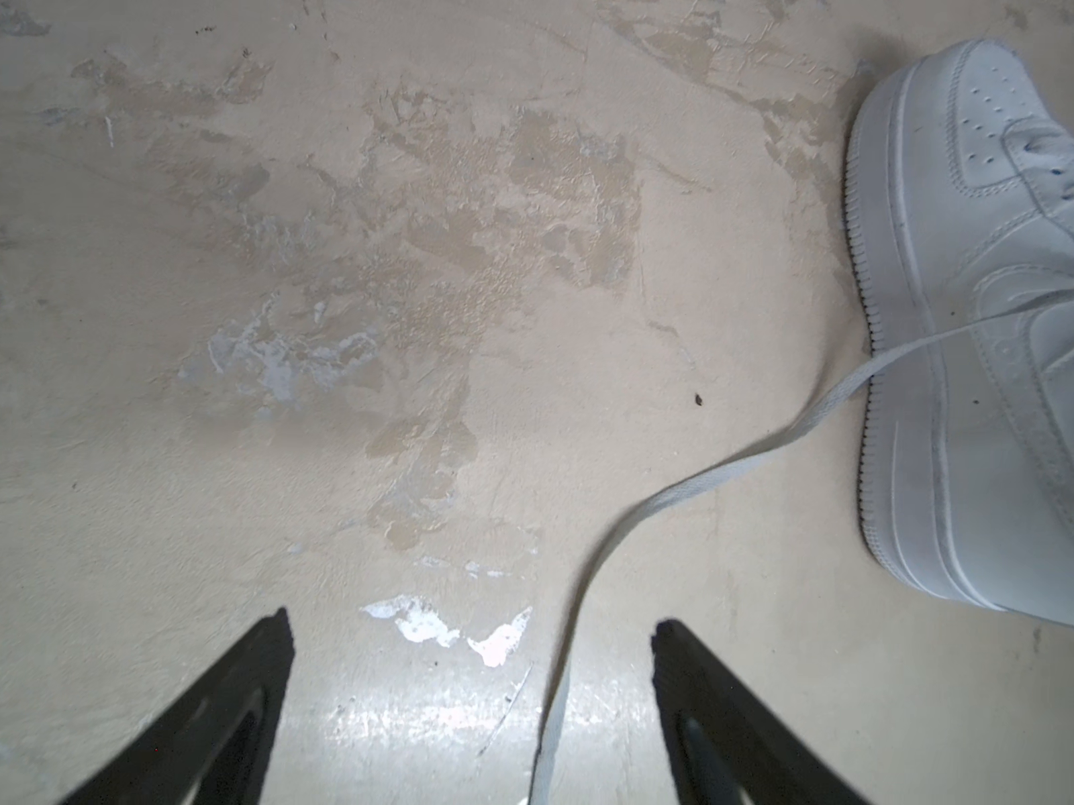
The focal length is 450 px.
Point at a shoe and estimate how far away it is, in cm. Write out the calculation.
Location: (1002, 335)
Opposite edges: (992, 43), (992, 610)
Size in the image = 610 - 43 = 567 px
Actual size ≈ 26.4 cm
Depth = focal length * actual size / size in the image = 450 * 26.4 / 567 = 21.0 cm
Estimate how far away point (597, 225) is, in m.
0.230
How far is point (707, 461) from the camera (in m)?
0.232
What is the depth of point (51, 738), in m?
0.161
